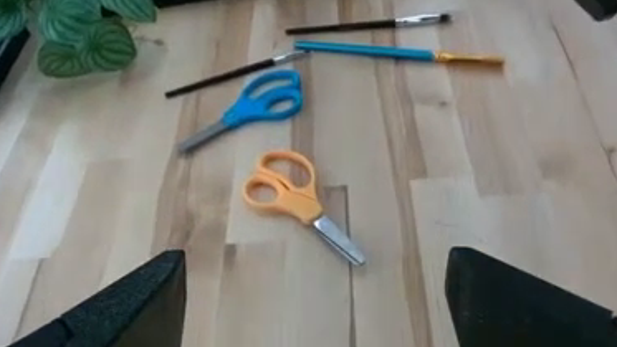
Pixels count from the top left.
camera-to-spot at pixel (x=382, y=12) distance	52.0 centimeters
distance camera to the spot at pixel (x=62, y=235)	40.0 centimeters
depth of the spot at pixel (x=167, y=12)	58.2 centimeters
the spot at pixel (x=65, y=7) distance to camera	48.1 centimeters
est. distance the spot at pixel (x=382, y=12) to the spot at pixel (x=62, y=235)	35.2 centimeters
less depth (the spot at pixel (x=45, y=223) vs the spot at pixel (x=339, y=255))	the spot at pixel (x=339, y=255)
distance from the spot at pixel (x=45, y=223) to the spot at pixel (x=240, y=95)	19.5 centimeters
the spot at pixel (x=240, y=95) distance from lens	47.3 centimeters
